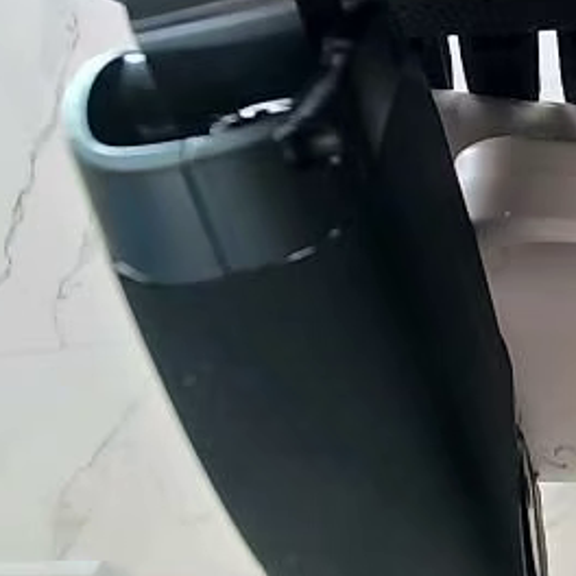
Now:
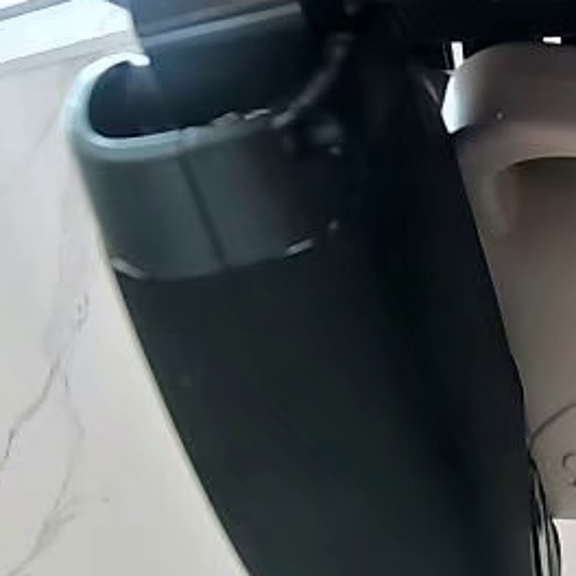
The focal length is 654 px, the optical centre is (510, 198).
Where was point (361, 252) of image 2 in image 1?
on the gripper
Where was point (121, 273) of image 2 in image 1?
on the gripper
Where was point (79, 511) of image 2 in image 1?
hidden
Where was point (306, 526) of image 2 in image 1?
on the gripper
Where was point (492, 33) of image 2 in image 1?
on the gripper
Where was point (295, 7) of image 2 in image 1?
on the gripper
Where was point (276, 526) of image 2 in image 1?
on the gripper
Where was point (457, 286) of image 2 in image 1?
on the gripper
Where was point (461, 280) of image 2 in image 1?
on the gripper
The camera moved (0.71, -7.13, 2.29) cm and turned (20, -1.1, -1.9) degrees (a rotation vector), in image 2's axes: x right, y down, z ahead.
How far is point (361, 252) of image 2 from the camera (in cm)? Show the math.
Same point in image 1: it moves with the camera, so can't triangulate
Depth ≈ 6.1 cm
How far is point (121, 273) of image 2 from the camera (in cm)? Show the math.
Same point in image 1: it moves with the camera, so can't triangulate
Depth ≈ 6.0 cm
